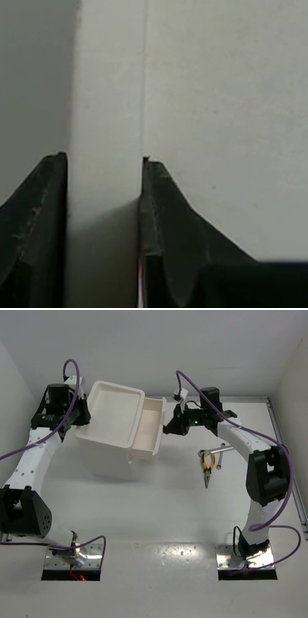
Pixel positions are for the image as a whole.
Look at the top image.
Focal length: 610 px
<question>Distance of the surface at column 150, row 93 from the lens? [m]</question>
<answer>0.155 m</answer>
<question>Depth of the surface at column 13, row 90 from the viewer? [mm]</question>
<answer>388 mm</answer>
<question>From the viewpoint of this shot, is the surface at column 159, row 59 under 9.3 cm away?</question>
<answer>no</answer>
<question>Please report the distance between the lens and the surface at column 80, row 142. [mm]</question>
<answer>121 mm</answer>
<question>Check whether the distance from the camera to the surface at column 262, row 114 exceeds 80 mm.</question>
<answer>yes</answer>
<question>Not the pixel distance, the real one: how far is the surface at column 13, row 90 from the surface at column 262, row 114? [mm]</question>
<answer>260 mm</answer>
